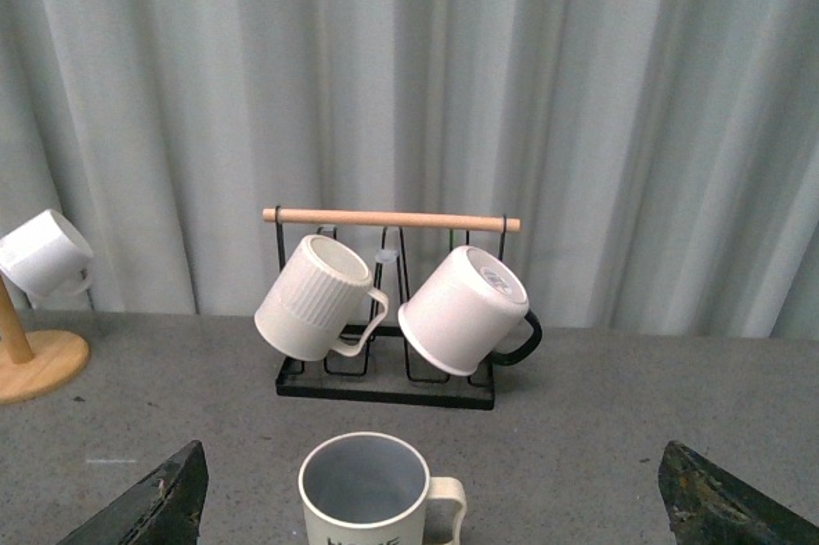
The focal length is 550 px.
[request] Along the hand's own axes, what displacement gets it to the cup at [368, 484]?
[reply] 0.6 inches left, 9.2 inches down and 8.7 inches forward
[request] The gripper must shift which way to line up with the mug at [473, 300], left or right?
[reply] right
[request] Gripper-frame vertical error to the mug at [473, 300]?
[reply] 5.6 inches down
